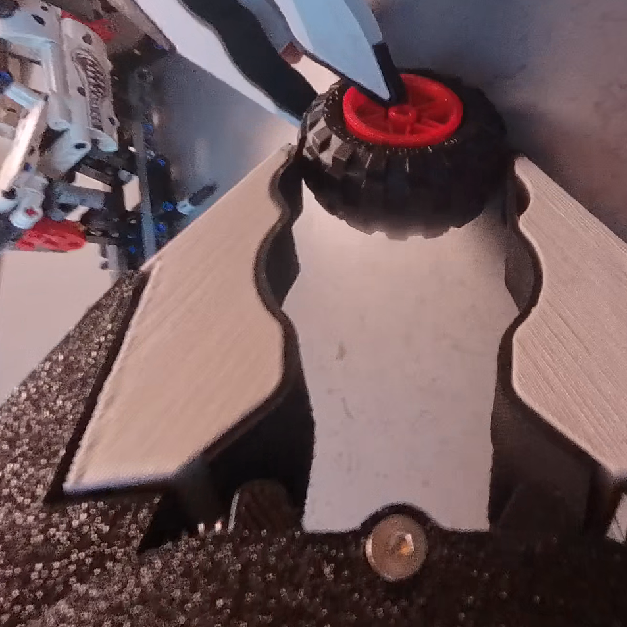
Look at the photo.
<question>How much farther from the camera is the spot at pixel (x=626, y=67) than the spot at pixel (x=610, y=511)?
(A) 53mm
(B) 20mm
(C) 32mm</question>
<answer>(A) 53mm</answer>
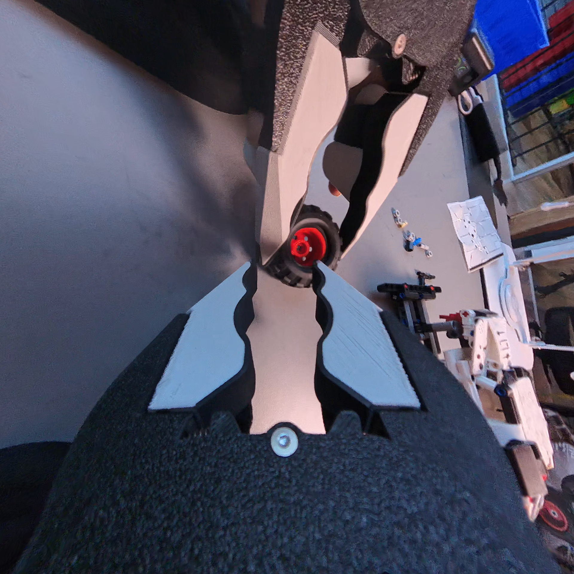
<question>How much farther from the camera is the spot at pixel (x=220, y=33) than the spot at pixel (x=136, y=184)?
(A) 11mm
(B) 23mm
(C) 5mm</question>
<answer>(B) 23mm</answer>
